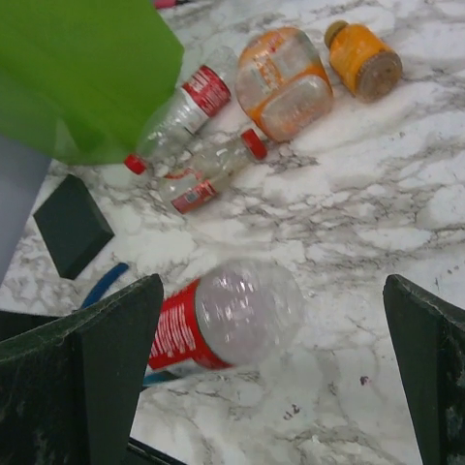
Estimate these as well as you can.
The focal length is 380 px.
In a mirrored copy of this image, which would be further left, the orange bottle located at (370, 68) or the red label located at (206, 87)?
A) the orange bottle
B) the red label
A
Were the red label located at (206, 87) swapped with the gold cap located at (335, 28), would the red label located at (206, 87) move toward the right side of the frame?
A) no
B) yes
B
For the gold cap located at (335, 28) to be kept by the crop, which half of the frame should be trimmed off, left or right?
A) right
B) left
B
